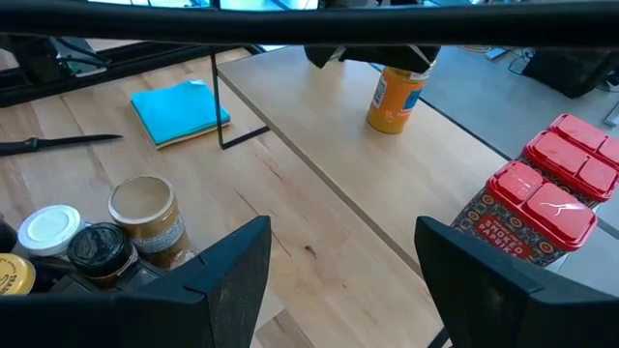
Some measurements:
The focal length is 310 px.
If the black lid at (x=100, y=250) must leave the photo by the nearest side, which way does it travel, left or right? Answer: left
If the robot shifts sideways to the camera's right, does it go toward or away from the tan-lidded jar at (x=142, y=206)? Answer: away from
